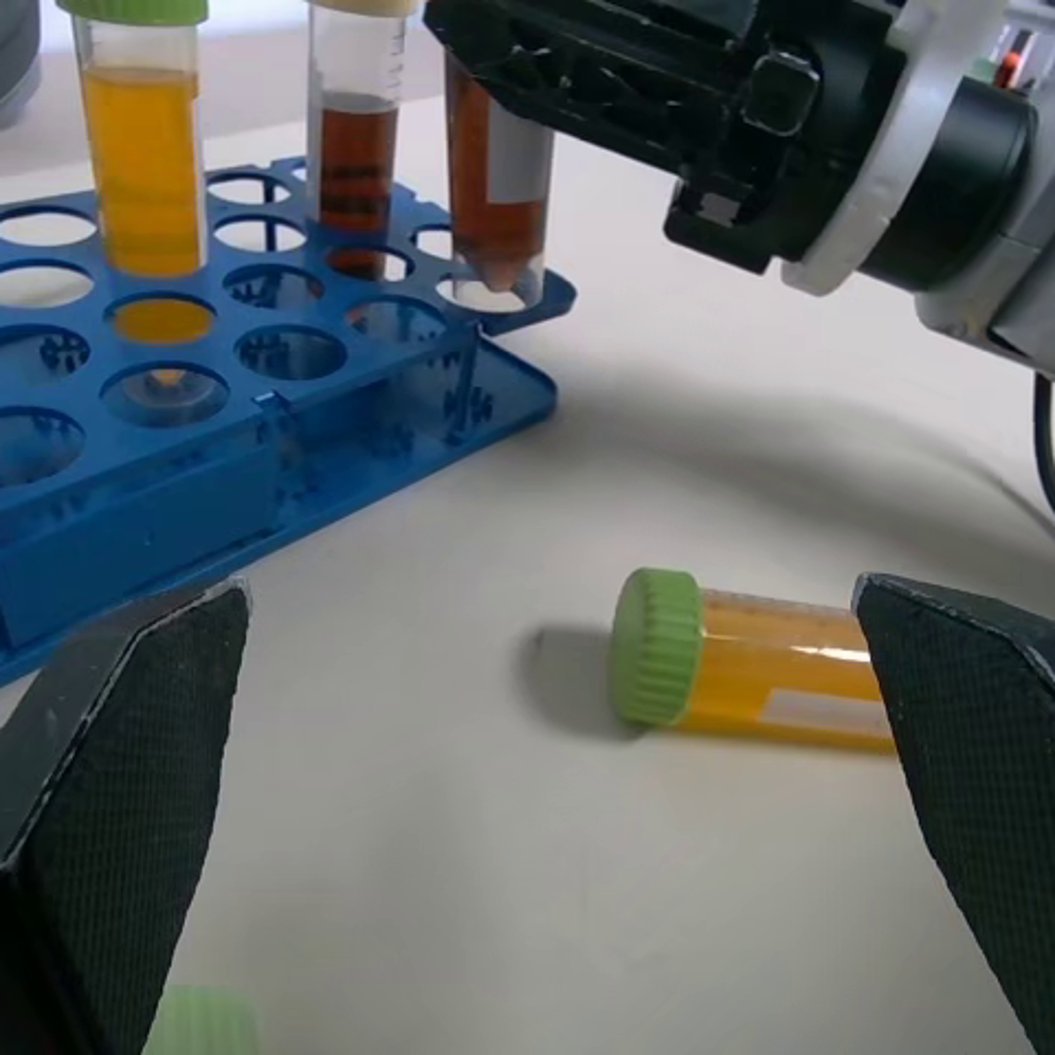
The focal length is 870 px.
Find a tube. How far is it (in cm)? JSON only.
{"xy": [354, 34], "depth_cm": 24.2}
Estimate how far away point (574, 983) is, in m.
0.15
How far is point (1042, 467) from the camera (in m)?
0.28
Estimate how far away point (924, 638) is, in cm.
8.7
